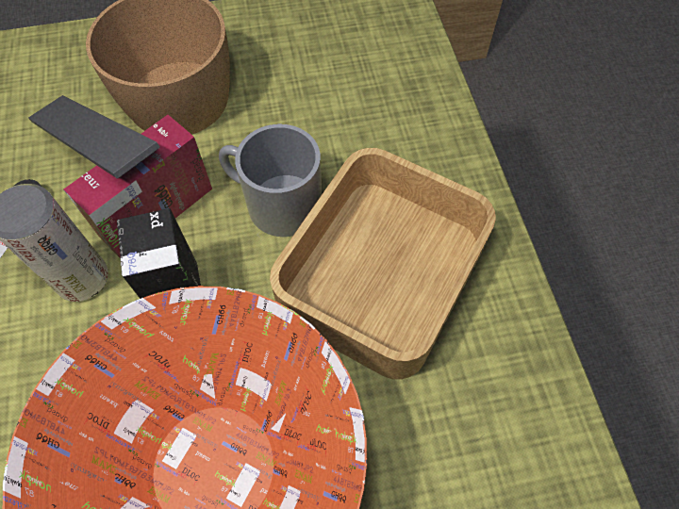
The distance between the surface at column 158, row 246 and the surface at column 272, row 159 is 7 inches.
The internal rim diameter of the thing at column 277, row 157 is 3 inches.
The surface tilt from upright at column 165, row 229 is 90°.
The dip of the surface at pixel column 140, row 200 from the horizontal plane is 90°.
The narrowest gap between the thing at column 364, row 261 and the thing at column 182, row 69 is 7 inches.
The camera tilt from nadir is 28°.
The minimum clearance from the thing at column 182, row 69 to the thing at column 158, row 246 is 6 inches.
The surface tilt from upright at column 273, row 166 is 0°.
